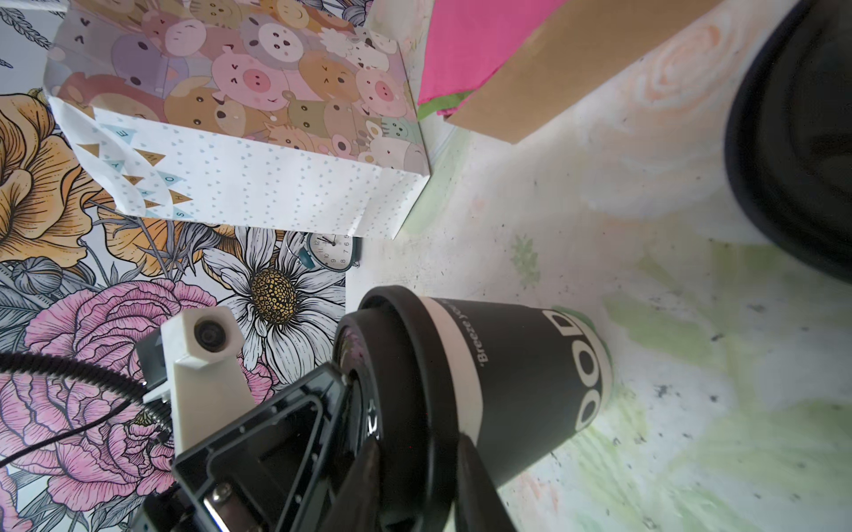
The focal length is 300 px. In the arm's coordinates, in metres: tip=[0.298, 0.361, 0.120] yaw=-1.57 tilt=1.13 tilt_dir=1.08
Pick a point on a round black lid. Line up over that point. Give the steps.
Round black lid: pixel (405, 368)
Going straight down, the gripper lands at: (507, 421)
Gap right in the picture ≈ -0.006 m
Gap up in the picture ≈ 0.023 m
Picture right, in the arm's axes = (cos(yaw), sin(yaw)) = (cos(-1.57), sin(-1.57)) = (0.001, -1.000)
Picture up, in the arm's axes = (-sin(yaw), cos(yaw)) = (1.000, 0.001)
Move = gap right × picture right + gap up × picture up = -0.006 × (0.001, -1.000) + 0.023 × (1.000, 0.001) = (0.023, 0.006) m
New position = tip + move = (0.298, 0.361) + (0.023, 0.006) = (0.321, 0.367) m
Length of the move = √(0.023² + 0.006²) = 0.024 m
Lined up already (within 0.02 m)? 0.024 ≥ 0.02, so no
